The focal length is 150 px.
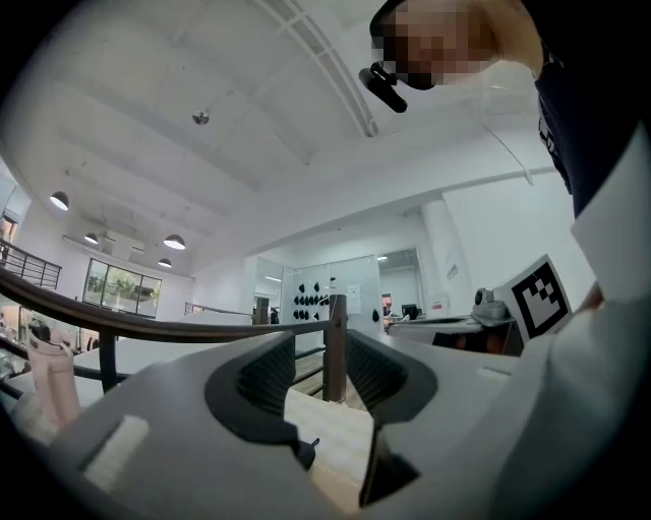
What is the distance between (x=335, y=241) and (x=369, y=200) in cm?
255.2

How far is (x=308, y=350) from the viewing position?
3.550 ft

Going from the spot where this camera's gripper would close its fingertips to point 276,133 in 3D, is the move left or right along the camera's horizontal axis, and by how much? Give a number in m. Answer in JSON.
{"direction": "left", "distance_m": 0.721}

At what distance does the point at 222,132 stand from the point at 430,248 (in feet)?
14.969

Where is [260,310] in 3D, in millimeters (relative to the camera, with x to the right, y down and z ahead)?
(-961, 858, 2254)

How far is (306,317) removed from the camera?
3.972 m

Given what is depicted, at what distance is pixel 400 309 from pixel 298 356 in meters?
5.540

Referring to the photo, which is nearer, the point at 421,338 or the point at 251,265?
the point at 421,338

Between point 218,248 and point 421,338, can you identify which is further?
point 218,248

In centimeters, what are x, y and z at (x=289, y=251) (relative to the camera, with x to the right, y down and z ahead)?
(-99.0, -15.3, 462.9)

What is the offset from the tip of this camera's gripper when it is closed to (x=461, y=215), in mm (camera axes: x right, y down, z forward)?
(1298, -434, 1001)

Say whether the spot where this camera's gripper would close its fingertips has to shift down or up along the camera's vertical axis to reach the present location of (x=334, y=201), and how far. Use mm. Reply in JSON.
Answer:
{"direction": "up", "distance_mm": 778}

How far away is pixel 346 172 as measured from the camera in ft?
6.506

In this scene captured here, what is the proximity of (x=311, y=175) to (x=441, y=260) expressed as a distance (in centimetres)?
252.5

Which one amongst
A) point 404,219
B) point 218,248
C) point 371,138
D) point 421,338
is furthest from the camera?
point 218,248

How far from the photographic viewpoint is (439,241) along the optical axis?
192.2 centimetres

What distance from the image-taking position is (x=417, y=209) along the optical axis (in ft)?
10.268

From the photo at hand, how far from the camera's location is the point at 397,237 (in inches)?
129.52

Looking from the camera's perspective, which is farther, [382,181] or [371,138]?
[371,138]

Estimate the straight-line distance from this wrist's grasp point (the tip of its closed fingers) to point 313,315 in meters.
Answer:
4.073

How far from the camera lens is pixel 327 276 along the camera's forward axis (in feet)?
13.263

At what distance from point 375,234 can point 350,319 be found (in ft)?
6.990

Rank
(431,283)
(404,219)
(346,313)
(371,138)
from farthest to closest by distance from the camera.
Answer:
(404,219)
(431,283)
(371,138)
(346,313)

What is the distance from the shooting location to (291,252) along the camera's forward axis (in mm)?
4685

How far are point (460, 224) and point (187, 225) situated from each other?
6.413 m

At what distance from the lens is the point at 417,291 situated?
515.6 centimetres

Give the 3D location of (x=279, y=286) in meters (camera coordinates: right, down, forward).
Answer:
(-1.320, 0.957, 4.615)
